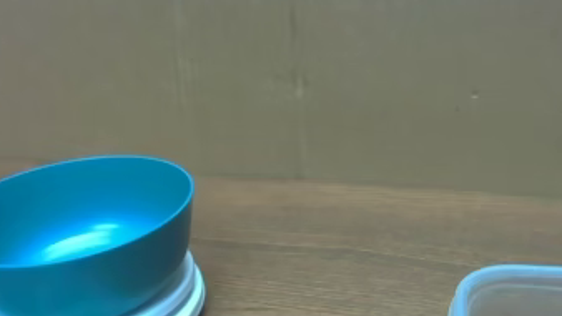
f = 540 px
How far does pixel (162, 208) sit from pixel (531, 285)? [centimetres] Reply in plain English.
About 27.8 cm.
What's the camera depth reading for pixel (162, 208)? [centimetres] Reply in plain English.
43.8 cm from the camera.
Range to pixel (32, 198)? [centimetres] Reply in plain English.
That's 43.6 cm.
Checking: how far is pixel (291, 293) from my camera right now? [centimetres] Reply in plain English.
43.8 cm.
From where the camera sits, does pixel (531, 285) lie nearer than pixel (285, 313)? Return a boolean.
True
